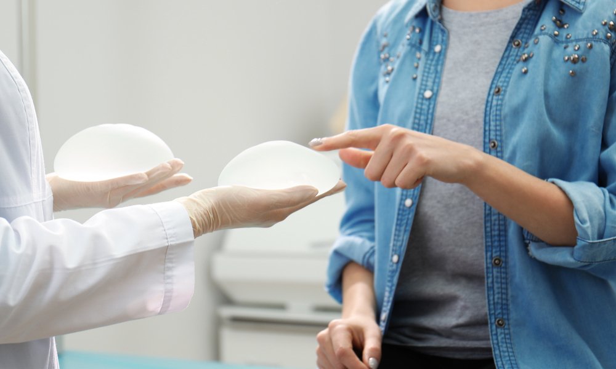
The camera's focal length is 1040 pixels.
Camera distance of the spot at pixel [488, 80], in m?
1.32 m.
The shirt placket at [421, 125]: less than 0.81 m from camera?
No.
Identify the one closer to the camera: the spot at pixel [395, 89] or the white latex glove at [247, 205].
The white latex glove at [247, 205].
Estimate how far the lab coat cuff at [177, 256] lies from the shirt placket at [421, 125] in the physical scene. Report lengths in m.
0.42 m.
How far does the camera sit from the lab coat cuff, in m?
1.08 m.
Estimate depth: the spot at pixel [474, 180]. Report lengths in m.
1.20 m.
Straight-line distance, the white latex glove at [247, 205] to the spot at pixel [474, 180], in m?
0.28 m.
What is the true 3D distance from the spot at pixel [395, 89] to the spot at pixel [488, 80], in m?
0.14 m.
